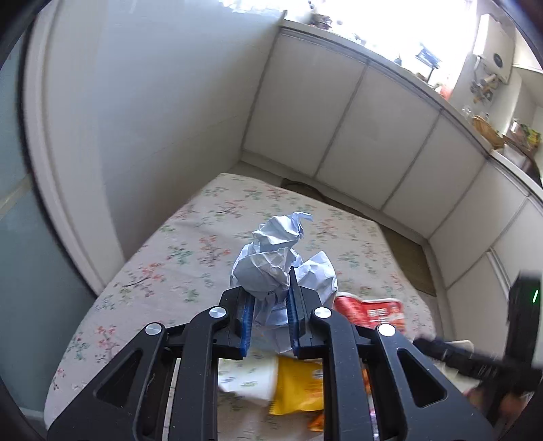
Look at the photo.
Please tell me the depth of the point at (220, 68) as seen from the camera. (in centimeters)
47.2
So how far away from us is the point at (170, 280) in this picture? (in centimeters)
26.6
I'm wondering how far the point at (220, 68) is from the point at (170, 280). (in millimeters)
563
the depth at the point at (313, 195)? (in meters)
1.034
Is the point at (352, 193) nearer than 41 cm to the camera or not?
no
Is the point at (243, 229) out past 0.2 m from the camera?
yes
